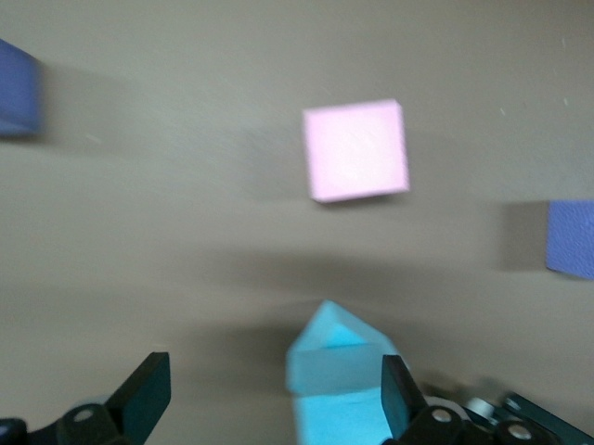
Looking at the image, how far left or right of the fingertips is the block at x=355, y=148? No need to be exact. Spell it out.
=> Right: two inches
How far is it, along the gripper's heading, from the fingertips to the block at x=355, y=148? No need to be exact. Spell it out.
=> Three inches
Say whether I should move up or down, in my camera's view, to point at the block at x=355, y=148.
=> Up
